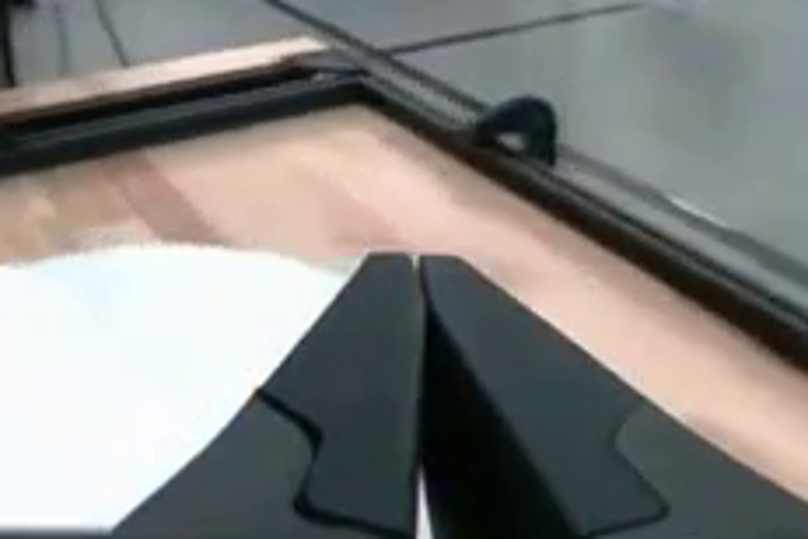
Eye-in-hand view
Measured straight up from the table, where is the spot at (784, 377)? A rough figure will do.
Approx. 0 cm
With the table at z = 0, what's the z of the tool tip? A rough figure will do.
Approx. 27 cm
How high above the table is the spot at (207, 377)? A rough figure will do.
Approx. 22 cm
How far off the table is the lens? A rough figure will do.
Approx. 33 cm
